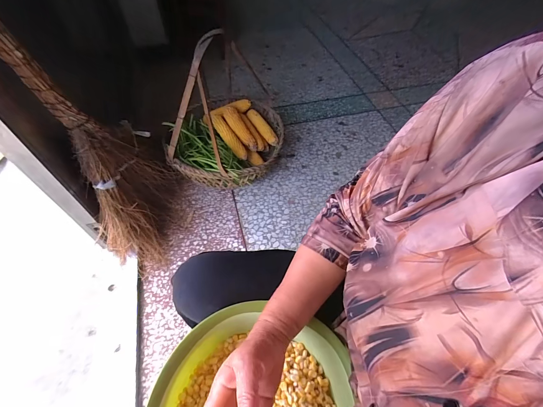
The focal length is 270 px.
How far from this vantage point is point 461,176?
20.0 cm

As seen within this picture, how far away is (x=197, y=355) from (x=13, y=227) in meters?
0.958

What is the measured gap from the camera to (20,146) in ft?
1.745

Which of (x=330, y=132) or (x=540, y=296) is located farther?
(x=330, y=132)

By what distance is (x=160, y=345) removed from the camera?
2.449 feet

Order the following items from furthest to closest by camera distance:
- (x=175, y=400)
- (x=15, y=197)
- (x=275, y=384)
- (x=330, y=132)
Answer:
(x=330, y=132), (x=15, y=197), (x=175, y=400), (x=275, y=384)

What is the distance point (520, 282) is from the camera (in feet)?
0.519

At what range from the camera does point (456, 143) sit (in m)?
0.214

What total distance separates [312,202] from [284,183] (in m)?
0.147

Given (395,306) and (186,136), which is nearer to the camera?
(395,306)

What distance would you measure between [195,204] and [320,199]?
484 mm

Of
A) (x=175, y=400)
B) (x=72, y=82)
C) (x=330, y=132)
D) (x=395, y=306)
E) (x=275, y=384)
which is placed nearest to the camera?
(x=395, y=306)

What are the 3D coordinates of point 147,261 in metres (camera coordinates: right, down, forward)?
(-0.403, 0.189, 0.878)

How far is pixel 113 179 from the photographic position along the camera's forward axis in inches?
29.67

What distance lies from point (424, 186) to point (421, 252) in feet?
0.191

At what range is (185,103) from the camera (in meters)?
0.846

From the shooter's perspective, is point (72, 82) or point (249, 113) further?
point (72, 82)

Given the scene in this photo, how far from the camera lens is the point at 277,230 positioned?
0.973 metres

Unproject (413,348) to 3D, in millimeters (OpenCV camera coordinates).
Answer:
(120, 122, 228)

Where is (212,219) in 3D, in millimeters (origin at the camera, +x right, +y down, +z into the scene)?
(-219, 58, 997)

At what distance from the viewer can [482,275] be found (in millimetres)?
189

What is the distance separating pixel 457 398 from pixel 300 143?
115.7cm

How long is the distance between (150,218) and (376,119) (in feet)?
3.927
